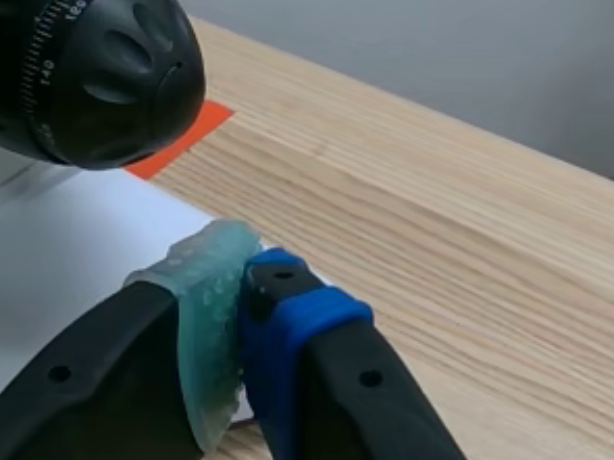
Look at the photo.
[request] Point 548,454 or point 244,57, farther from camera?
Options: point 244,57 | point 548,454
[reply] point 244,57
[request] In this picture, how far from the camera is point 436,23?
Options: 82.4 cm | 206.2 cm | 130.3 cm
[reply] 130.3 cm
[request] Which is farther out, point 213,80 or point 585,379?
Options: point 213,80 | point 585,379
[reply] point 213,80
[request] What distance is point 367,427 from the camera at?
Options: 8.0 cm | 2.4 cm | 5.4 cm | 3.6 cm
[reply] 8.0 cm
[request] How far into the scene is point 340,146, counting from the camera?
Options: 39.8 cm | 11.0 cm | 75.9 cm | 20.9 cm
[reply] 39.8 cm
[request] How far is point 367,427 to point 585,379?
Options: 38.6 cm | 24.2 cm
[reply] 24.2 cm
